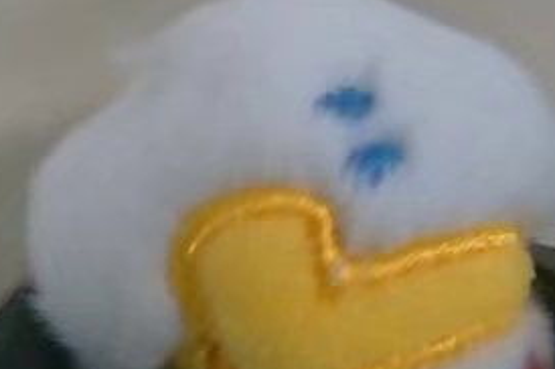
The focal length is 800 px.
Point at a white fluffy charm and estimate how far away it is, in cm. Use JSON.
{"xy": [276, 240], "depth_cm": 6.9}
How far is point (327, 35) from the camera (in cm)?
7.6
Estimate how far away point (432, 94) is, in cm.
7.6
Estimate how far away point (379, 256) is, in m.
0.070
